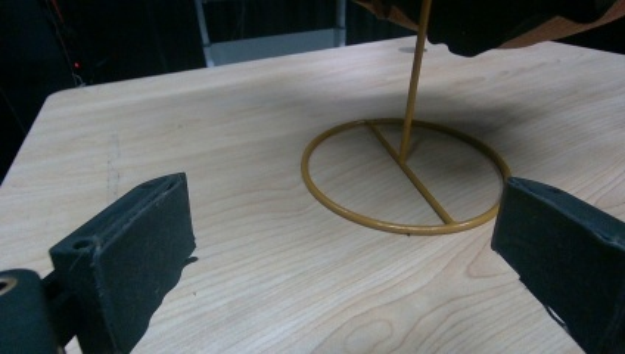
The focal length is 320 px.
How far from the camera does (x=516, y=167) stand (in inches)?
9.94

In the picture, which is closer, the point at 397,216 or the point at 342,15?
the point at 397,216

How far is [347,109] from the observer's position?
0.36 m

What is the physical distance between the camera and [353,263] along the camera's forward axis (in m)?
0.18

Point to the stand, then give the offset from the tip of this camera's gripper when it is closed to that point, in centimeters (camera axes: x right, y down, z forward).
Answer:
[407,177], offset (6.3, -0.7, 13.2)

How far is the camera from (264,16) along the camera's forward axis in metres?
1.79

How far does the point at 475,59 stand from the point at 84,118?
1.805ft

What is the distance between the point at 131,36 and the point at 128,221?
1.77 m

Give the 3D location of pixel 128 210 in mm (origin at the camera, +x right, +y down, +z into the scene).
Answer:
(-39, 7, 68)

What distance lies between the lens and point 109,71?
1.66m

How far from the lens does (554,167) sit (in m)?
0.25

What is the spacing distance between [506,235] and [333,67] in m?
0.45

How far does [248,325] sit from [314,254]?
5.4 cm

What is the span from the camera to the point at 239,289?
16.7 cm

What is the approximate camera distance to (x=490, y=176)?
244 mm

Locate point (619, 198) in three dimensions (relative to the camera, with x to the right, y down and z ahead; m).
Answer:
(0.209, 0.014, 0.217)

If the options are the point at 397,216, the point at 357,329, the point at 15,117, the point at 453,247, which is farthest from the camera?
the point at 15,117

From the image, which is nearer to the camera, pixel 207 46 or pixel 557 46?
pixel 557 46
